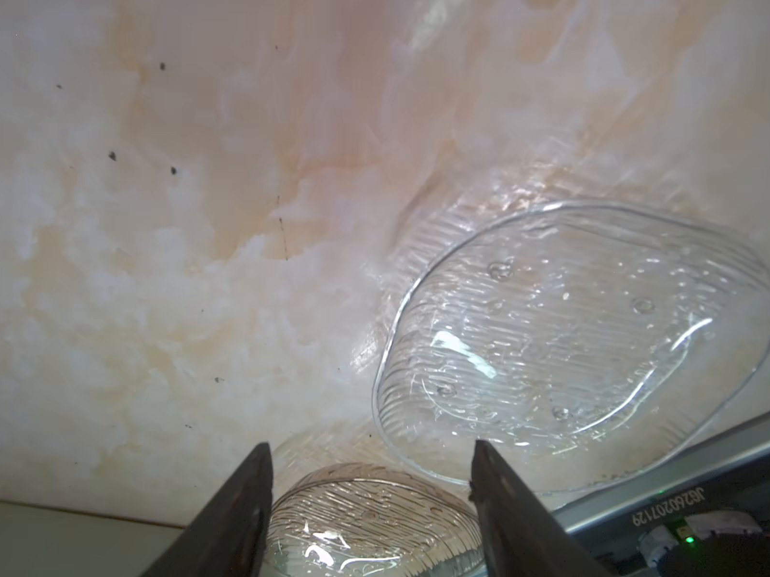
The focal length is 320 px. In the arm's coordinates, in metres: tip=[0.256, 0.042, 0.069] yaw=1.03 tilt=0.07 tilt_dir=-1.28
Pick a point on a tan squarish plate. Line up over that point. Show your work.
Tan squarish plate: at (370, 520)
Where the gripper would land: (376, 328)
Error right in the picture ≈ -0.002 m
Error up in the picture ≈ -0.158 m
Picture right, in the arm's axes = (cos(yaw), sin(yaw)) = (cos(1.03), sin(1.03)) = (0.515, 0.857)
Picture up, in the arm's axes = (-sin(yaw), cos(yaw)) = (-0.857, 0.515)
Move = error right * picture right + error up * picture up = -0.002 * (0.515, 0.857) + (-0.158) * (-0.857, 0.515) = (0.134, -0.083) m
New position = tip + move = (0.256, 0.042) + (0.134, -0.083) = (0.390, -0.041) m
Length of the move = sqrt(0.134^2 + (-0.083)^2) = 0.158 m
Lined up to begin with (within 0.02 m)? 0.158 >= 0.02, so no
